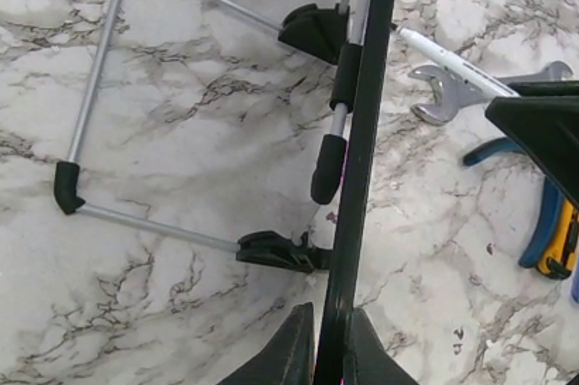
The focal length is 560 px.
Q1. if the hand moves 100 mm straight ahead, does it still fall short of the silver open-ended spanner at (454, 93)
True or false?
A1. True

Q2. what's the side-to-side gap from the fingers to the silver open-ended spanner at (454, 93)
A2. Lining my fingers up with the silver open-ended spanner at (454, 93) takes a sideways move of 86 mm to the right.

